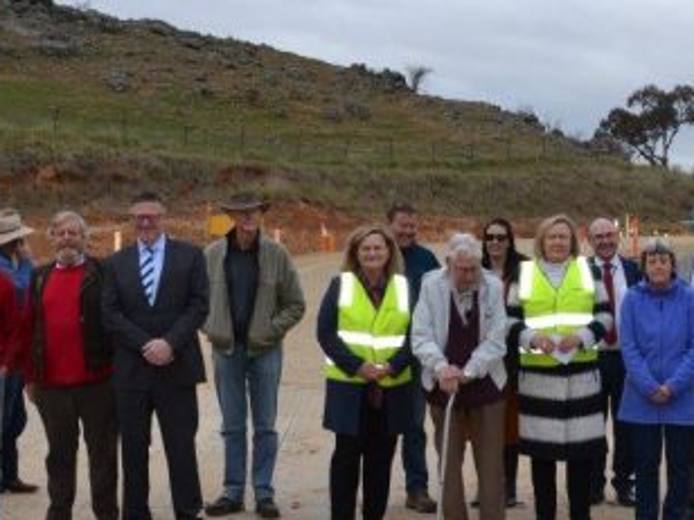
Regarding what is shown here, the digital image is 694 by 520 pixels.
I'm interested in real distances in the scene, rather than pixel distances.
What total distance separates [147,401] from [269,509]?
1.12m

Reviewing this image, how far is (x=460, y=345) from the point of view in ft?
24.3

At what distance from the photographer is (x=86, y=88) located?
69932 mm

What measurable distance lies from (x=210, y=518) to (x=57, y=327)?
1411mm

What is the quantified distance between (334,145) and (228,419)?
53.1m

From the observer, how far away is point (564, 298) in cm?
744

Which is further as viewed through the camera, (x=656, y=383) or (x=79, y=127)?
(x=79, y=127)

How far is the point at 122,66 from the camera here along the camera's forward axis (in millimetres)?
78101

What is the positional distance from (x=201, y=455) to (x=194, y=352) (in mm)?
2867

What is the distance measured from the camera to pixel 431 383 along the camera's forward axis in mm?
7439

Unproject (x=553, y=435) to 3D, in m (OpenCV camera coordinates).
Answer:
(1.04, 0.89, 7.34)

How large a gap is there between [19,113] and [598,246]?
5219 cm

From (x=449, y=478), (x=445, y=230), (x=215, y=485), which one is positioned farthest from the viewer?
(x=445, y=230)

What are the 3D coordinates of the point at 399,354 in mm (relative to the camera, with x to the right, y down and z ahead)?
(274, 490, 7504)

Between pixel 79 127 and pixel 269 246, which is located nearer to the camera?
pixel 269 246

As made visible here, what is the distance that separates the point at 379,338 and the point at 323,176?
4213cm

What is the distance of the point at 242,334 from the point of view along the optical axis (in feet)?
26.9

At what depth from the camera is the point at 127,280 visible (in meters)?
7.38

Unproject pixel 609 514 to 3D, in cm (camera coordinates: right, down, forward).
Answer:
(149, 144, 823)

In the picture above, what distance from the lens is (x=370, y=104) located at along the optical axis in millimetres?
78993

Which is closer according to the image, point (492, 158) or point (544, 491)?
point (544, 491)

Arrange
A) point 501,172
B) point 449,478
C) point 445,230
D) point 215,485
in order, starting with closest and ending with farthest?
point 449,478 → point 215,485 → point 445,230 → point 501,172

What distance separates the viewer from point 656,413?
742 cm
